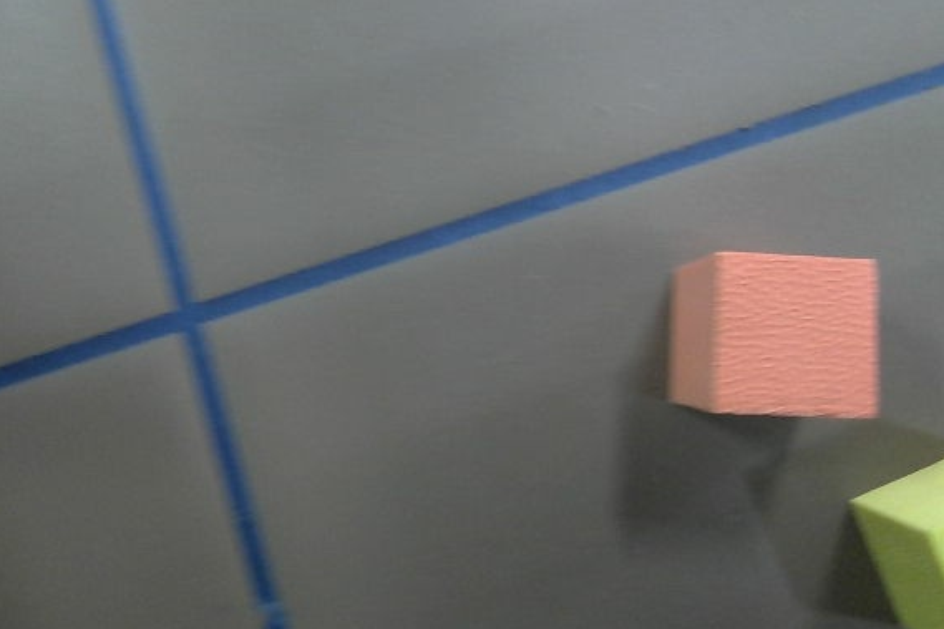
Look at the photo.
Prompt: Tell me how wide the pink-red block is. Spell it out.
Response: eight centimetres

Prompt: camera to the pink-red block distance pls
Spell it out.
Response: thirty centimetres

